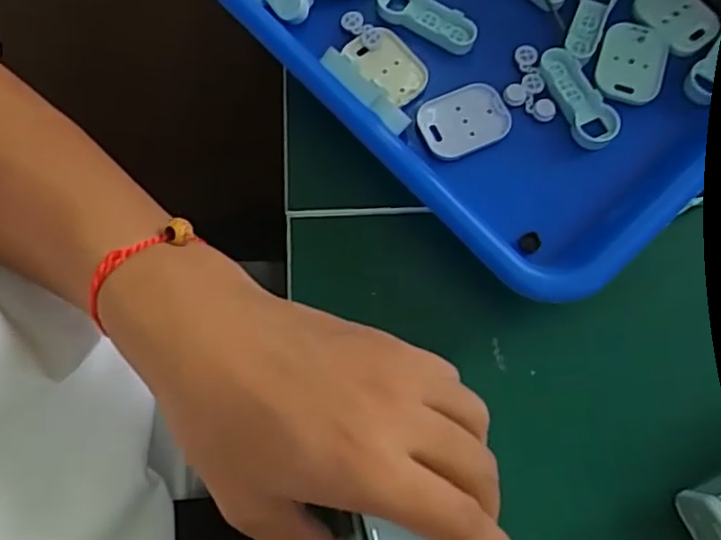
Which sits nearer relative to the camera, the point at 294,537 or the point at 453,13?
the point at 294,537

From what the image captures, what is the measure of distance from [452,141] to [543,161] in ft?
0.137

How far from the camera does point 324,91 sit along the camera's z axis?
0.282 metres

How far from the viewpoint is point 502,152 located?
0.298 meters

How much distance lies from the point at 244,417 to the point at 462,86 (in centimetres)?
18.1

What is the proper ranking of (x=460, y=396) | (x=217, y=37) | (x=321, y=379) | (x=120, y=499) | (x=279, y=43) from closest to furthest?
(x=321, y=379) < (x=460, y=396) < (x=120, y=499) < (x=279, y=43) < (x=217, y=37)

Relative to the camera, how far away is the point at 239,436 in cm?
21.0

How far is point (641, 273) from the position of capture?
288 mm

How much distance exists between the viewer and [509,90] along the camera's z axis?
0.989 feet

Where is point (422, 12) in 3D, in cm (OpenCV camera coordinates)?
(2.9, -12.1, 31.4)

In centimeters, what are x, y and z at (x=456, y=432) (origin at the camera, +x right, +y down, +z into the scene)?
(3.2, 5.5, 22.4)

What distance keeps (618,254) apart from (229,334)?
5.98 inches

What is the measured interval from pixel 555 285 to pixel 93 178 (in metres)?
0.179

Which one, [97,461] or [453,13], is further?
[453,13]

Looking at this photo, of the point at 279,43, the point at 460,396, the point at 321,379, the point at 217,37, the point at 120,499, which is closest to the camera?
the point at 321,379

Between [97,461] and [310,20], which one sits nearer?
[97,461]

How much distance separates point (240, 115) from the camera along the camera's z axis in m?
0.672

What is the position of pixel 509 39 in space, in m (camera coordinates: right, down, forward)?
(0.069, -0.107, 0.309)

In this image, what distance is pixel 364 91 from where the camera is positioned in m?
0.288

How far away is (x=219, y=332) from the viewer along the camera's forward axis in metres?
0.214

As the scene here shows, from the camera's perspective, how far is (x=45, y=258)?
0.783 feet

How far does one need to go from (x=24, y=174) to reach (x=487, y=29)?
20.7cm

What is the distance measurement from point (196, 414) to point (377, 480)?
6.3 cm
